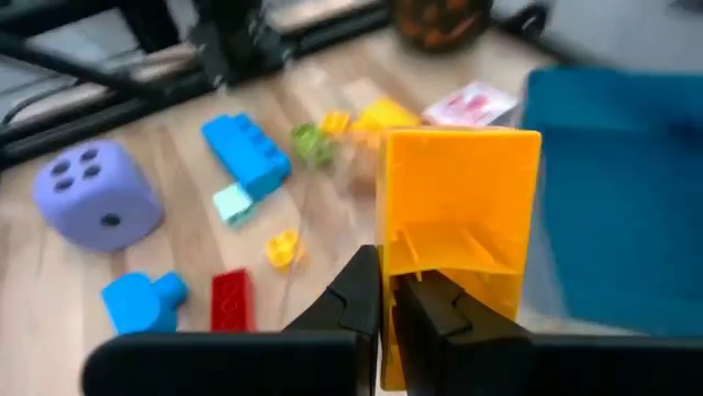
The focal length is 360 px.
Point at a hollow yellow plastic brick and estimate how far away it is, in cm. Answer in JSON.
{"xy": [457, 220], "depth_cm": 9.0}
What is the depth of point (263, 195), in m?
0.39
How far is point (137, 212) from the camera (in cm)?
35.7
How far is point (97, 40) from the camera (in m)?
0.83
